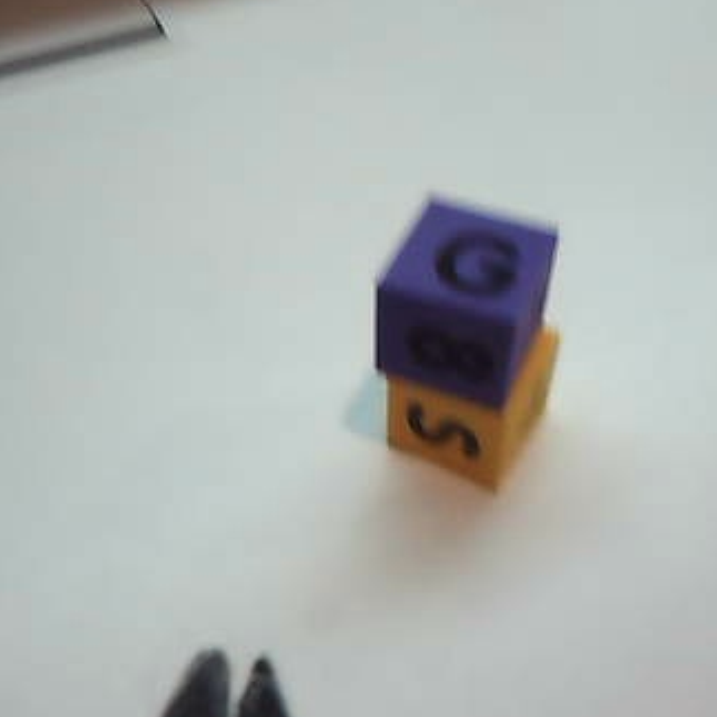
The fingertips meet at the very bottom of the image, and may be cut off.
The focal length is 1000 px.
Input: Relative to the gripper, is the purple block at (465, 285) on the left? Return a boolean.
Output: false
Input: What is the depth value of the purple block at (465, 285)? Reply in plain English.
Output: Seen from the camera, the purple block at (465, 285) lies at a depth of 343 millimetres.
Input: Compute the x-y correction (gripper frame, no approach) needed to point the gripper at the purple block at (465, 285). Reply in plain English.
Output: The in-plane displacement from the gripper axis to the purple block at (465, 285) amounts to 52 millimetres to the right and 84 millimetres down.
